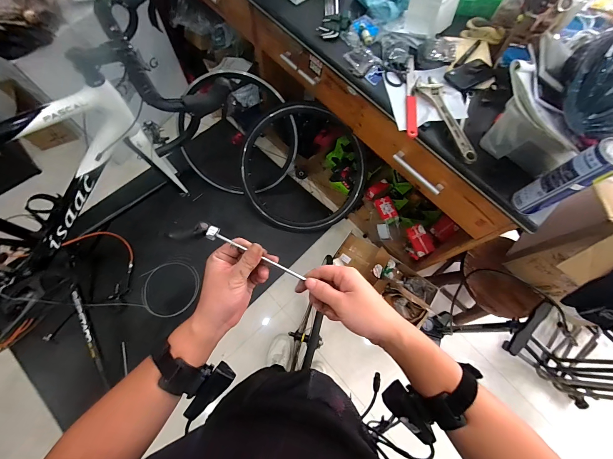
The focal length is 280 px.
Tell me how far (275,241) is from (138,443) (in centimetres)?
141.6

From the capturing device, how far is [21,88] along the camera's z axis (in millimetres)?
1578

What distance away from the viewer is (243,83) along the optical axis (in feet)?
5.103

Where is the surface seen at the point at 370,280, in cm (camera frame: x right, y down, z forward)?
(29.8, 24.0, 129.5)

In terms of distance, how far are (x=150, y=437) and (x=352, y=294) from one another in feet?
0.962

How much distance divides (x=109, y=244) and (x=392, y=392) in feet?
5.261

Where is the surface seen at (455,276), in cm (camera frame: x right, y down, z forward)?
(69.2, 21.8, 128.1)

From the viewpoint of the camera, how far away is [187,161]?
158.8cm

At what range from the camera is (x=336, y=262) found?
1.320m

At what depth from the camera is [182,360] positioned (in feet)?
1.118

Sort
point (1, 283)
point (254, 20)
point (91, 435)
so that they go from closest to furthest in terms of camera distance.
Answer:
point (91, 435) → point (1, 283) → point (254, 20)

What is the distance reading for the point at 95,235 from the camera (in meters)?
1.401

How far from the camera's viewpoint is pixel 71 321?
136.2 centimetres

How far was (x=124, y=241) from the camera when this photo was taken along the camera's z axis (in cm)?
149.1

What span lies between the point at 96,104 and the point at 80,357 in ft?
4.407

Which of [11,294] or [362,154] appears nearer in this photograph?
[11,294]

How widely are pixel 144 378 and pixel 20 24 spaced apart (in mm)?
1563

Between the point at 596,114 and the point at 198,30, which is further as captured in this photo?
the point at 198,30

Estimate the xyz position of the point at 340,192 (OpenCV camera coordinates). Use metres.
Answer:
(0.195, -0.211, 1.562)

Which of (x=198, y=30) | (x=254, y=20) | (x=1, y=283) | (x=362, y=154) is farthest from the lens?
(x=198, y=30)

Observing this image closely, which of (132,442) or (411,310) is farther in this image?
(411,310)

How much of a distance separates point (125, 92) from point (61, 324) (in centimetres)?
123.3

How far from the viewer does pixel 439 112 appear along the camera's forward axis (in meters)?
0.774
